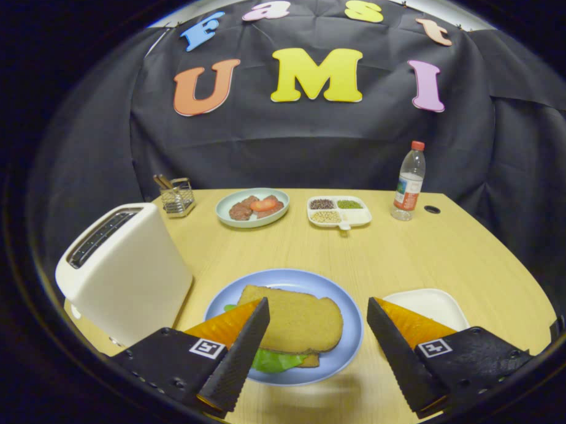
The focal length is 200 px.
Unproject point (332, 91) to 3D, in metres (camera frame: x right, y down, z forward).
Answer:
(0.159, -0.545, 0.618)

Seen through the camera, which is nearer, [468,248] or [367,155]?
[468,248]

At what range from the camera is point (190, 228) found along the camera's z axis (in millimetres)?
503

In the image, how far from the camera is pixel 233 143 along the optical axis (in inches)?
29.57

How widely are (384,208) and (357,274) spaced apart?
31.1 centimetres

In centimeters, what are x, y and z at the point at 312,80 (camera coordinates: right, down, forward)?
(7.7, -59.6, 60.5)

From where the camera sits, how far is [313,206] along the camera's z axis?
53.9cm

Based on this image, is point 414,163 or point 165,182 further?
point 165,182

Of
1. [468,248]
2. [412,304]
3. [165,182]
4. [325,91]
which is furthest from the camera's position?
[325,91]

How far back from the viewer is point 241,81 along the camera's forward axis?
2.051 feet

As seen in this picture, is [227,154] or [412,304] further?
[227,154]

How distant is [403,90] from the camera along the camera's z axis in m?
0.537

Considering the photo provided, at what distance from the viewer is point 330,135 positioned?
0.705 meters

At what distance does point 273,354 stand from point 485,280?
40.3cm

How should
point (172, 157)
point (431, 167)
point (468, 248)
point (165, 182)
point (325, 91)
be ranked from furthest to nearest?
point (172, 157)
point (431, 167)
point (325, 91)
point (165, 182)
point (468, 248)

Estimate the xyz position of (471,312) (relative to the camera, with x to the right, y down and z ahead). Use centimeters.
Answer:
(28.4, 18.8, 15.8)

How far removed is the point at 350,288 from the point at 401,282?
9.1 cm

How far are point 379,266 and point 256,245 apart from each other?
0.835 ft

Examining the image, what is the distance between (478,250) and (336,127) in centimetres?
68.2

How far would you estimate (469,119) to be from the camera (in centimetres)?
47.9

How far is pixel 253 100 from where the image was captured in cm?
66.8

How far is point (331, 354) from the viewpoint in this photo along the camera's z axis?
0.165m

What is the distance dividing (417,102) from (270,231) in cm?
80.4
